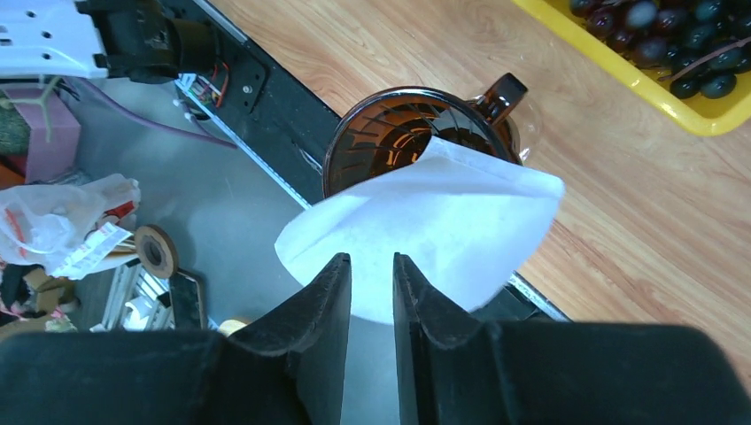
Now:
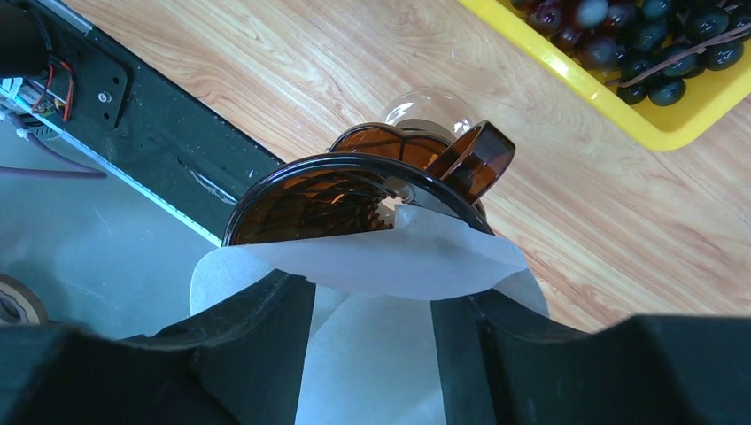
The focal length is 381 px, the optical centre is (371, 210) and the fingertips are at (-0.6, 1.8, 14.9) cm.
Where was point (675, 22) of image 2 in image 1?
[726, 23]
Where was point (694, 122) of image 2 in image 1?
[738, 109]
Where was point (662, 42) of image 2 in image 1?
[712, 41]
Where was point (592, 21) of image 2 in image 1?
[640, 23]
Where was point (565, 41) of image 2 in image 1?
[618, 42]
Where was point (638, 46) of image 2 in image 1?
[688, 44]
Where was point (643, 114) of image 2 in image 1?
[690, 104]
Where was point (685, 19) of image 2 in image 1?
[733, 20]
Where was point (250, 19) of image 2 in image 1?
[360, 30]
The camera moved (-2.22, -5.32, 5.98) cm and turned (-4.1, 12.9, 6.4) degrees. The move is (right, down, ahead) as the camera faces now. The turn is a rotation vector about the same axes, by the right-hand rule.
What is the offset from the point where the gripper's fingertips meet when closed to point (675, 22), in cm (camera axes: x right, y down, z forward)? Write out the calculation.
Match in image 1: (726, 23)
Lens distortion: small
Corrected for the turn = (726, 23) rotated by (4.1, -12.9, -6.4) degrees = (581, -10)
Shift in x = 581 - 675 = -94 px
Pixels from centre = 581 - 371 = 210 px
Depth = (focal length * move right - pixels from centre * move ahead) / shift = (381 * (-2.22) - 210 * 5.98) / (-94) = (-845.82 - 1255.8) / (-94) = -2101.62 / (-94) = 22.4 cm
Right of the camera ≈ 18.1 cm
Down from the camera ≈ -11.2 cm
From the fingertips = (right, down, depth) - fingertips = (18.1, -11.2, 22.4) - (-0.6, 1.8, 14.9) = (18.7, -13.0, 7.5) cm
Between the fingers? no
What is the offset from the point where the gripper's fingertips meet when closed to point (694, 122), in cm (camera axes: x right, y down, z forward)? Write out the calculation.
Match in image 1: (738, 109)
Lens distortion: small
Corrected for the turn = (738, 109) rotated by (4.1, -12.9, -6.4) degrees = (594, 67)
Shift in x = 594 - 694 = -100 px
Pixels from centre = 594 - 371 = 223 px
Depth = (focal length * move right - pixels from centre * move ahead) / shift = (381 * (-2.22) - 223 * 5.98) / (-100) = (-845.82 - 1333.54) / (-100) = -2179.36 / (-100) = 21.8 cm
Right of the camera ≈ 18.7 cm
Down from the camera ≈ -5.1 cm
From the fingertips = (right, down, depth) - fingertips = (18.7, -5.1, 21.8) - (-0.6, 1.8, 14.9) = (19.3, -6.9, 6.9) cm
Between the fingers? no
